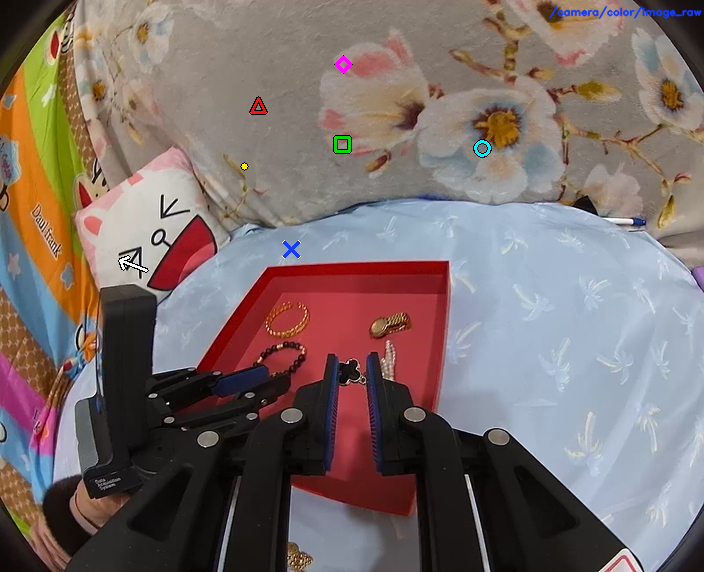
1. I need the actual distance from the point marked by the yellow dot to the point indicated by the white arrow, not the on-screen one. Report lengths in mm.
approx 335 mm
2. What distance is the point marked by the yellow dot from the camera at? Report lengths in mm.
About 466 mm from the camera.
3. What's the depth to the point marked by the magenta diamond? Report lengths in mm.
That's 265 mm.
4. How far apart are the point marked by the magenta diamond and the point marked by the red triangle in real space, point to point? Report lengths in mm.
I'd say 164 mm.
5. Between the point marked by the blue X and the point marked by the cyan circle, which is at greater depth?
The point marked by the blue X lies farther out.
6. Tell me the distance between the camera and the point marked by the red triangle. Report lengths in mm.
Around 346 mm.
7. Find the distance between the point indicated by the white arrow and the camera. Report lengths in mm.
I'd say 414 mm.
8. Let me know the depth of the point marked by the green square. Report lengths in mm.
Looks like 384 mm.
